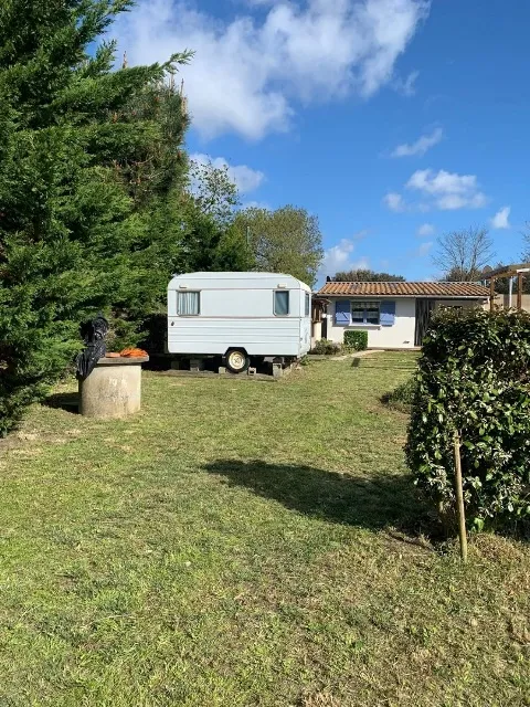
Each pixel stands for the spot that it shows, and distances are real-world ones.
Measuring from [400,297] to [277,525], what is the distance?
20605 mm

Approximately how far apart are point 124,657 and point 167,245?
38.6 ft

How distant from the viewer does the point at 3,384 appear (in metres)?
5.77

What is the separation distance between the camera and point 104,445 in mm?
5977

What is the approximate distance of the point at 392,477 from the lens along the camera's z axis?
15.9 feet

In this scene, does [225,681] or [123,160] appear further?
[123,160]

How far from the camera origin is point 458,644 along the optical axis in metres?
2.38

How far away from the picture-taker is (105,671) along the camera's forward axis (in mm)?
2158

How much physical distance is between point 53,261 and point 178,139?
9435mm

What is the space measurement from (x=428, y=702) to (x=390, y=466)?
3.26 metres

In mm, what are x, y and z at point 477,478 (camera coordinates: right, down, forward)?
(1233, 727, 3158)

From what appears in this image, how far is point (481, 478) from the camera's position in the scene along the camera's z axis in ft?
10.6

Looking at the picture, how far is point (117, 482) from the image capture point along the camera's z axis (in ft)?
15.3

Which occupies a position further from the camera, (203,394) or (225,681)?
(203,394)

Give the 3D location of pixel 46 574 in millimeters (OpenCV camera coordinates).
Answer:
(-1179, 1197, 2943)

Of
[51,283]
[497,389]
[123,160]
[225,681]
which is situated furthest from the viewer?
[123,160]

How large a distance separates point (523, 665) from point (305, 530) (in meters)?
1.60

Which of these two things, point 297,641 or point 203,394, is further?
point 203,394

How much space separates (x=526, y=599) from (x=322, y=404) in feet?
20.4

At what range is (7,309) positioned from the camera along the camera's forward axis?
191 inches

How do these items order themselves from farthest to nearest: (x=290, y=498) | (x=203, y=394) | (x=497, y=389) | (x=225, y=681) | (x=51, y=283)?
1. (x=203, y=394)
2. (x=51, y=283)
3. (x=290, y=498)
4. (x=497, y=389)
5. (x=225, y=681)

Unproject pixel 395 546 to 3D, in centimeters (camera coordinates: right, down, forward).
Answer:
(81, 120, 339)

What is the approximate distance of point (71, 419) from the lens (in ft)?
23.8
